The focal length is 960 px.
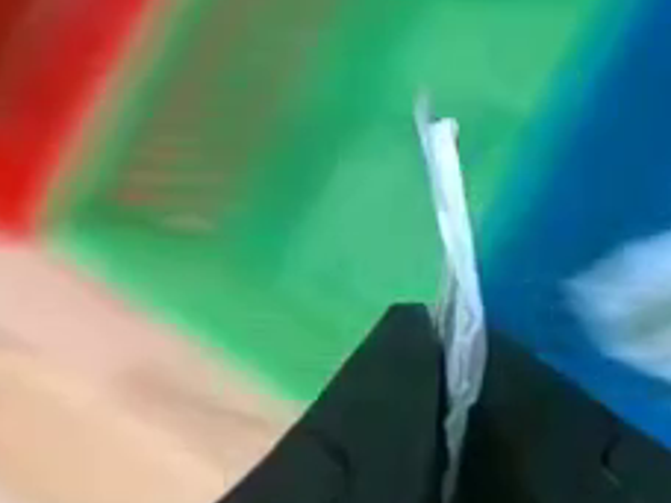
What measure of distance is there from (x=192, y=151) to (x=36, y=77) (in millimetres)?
102

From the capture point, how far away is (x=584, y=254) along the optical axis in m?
0.232

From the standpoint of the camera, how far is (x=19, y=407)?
0.318 metres

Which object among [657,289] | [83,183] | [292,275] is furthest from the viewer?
[292,275]

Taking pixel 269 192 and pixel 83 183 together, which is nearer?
pixel 83 183

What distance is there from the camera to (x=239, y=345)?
0.717 feet

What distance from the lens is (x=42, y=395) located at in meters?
0.315

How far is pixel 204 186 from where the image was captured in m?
0.284

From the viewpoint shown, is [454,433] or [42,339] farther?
[42,339]

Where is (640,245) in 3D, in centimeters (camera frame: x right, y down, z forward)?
(7.7, -0.2, 24.0)

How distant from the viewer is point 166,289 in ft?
0.773

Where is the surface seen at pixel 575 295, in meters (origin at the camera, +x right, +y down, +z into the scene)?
(0.059, 0.011, 0.235)

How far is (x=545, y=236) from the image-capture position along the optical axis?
0.700 ft

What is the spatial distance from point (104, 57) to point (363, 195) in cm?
11.8

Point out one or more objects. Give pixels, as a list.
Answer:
- white packet [463, 289]

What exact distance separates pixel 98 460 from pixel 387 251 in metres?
0.112

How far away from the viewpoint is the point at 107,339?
309 mm
